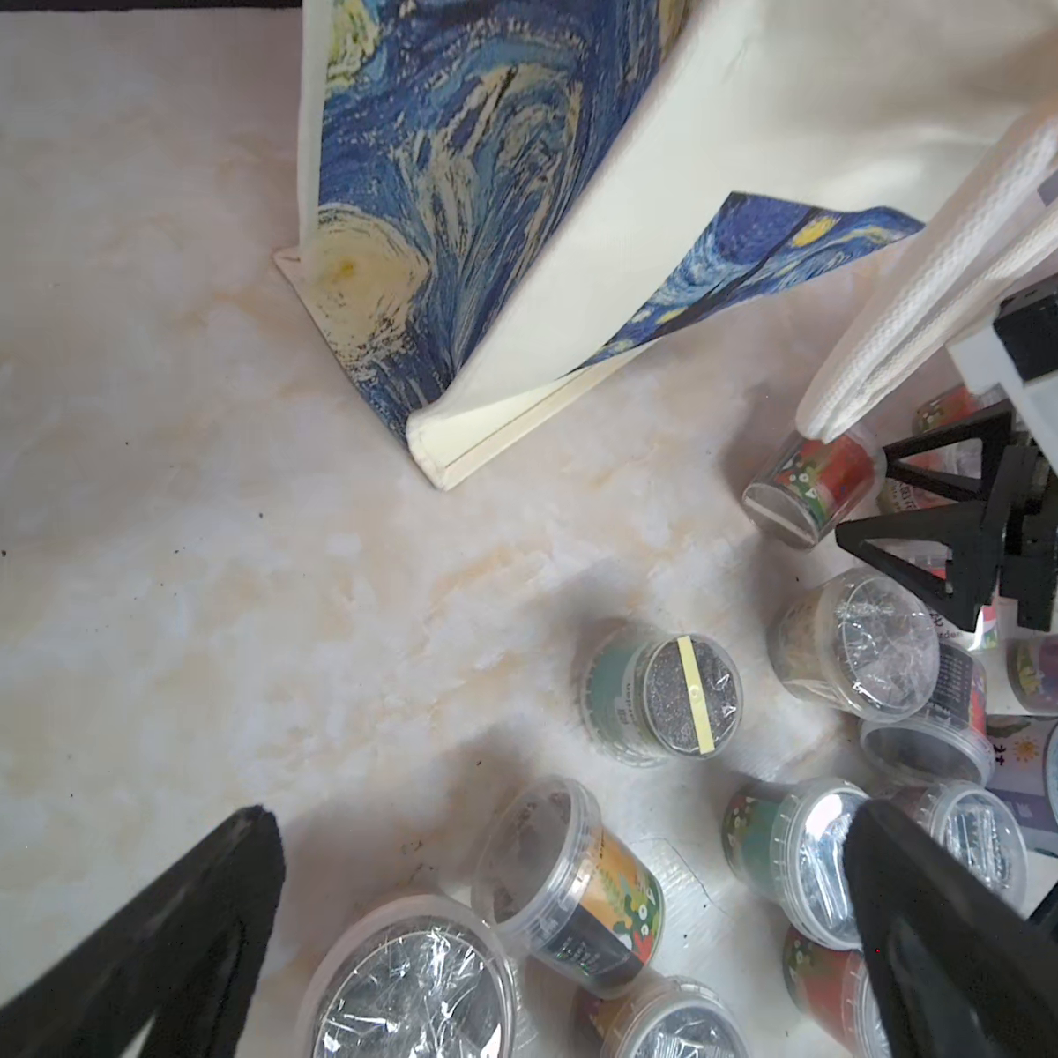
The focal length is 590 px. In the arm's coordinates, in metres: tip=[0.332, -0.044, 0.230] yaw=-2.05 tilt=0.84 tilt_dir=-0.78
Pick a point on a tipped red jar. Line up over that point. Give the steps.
Tipped red jar: pixel (815, 477)
Spot straight below the gripper: (418, 762)
Error right in the picture ≈ 0.223 m
Error up in the picture ≈ 0.147 m
Picture right, in the arm's axes = (cos(yaw), sin(yaw)) = (cos(-2.05), sin(-2.05)) = (-0.461, -0.887)
Picture up, in the arm's axes = (-sin(yaw), cos(yaw)) = (0.887, -0.461)
Move = error right × picture right + error up × picture up = 0.223 × (-0.461, -0.887) + 0.147 × (0.887, -0.461) = (0.028, -0.266) m
Target = tip + move = (0.332, -0.044) + (0.028, -0.266) = (0.360, -0.310) m
Length of the move = √(0.028² + (-0.266)²) = 0.267 m
Lined up to begin with (within 0.02 m)? 0.267 ≥ 0.02, so no
